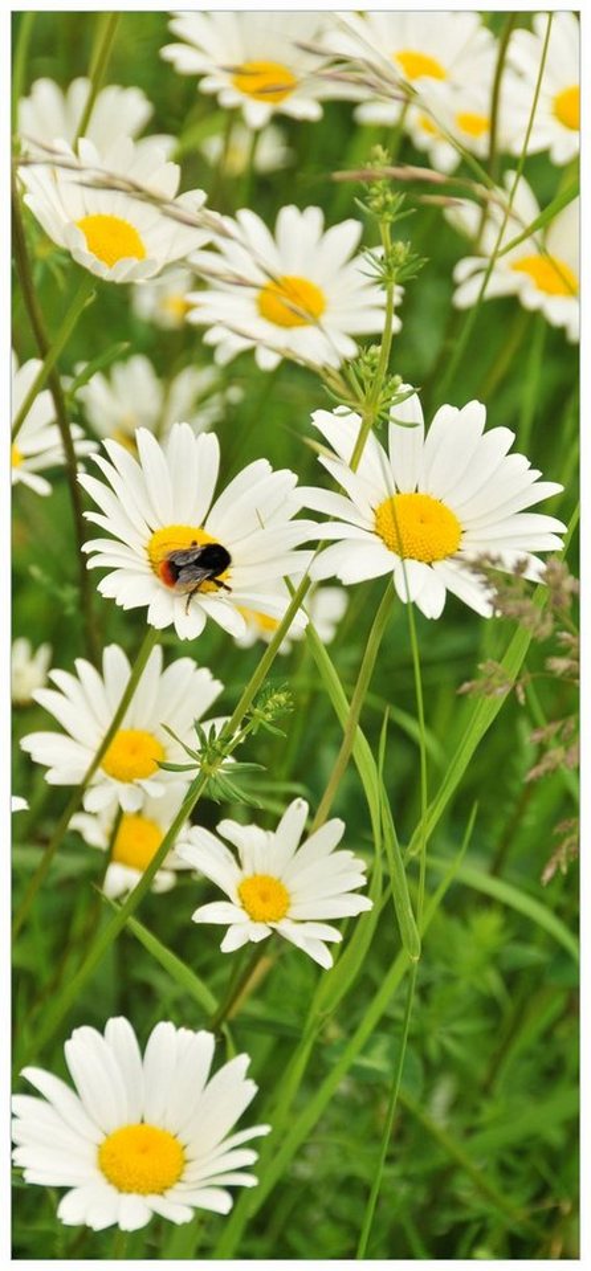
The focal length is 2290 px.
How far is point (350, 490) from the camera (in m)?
0.391
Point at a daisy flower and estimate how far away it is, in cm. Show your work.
Position in the image: (429, 505)
Endpoints: (302, 491), (562, 526)
Span in pixels = sqrt((562 - 302)^2 + (526 - 491)^2) = 262 px
True span ≈ 4.6 cm
Depth = focal length * true span / span in pixels = 2290 * 4.6 / 262 = 40.2 cm
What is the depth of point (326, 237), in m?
0.511
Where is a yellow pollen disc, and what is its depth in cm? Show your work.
Position in the image: (418, 527)
Endpoints: (375, 511), (459, 542)
Span in pixels = sqrt((459 - 375)^2 + (542 - 511)^2) = 90 px
True span ≈ 1.5 cm
Depth = focal length * true span / span in pixels = 2290 * 1.5 / 90 = 38.2 cm
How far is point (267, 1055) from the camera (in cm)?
50.6
